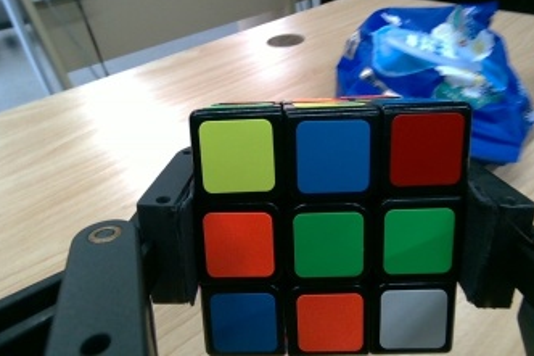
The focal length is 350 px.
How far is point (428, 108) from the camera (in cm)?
7.3
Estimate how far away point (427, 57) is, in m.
0.252
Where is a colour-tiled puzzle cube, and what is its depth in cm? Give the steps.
Position in the image: (330, 176)
Edges: (195, 228), (462, 224)
Span in pixels = √((462 − 195)² + (228 − 224)²) = 267 px
Real span ≈ 5.9 cm
Depth = focal length × real span ÷ span in pixels = 350 × 5.9 ÷ 267 = 7.7 cm
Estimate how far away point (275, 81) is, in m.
0.357
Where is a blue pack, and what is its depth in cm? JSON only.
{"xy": [425, 53], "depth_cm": 25.6}
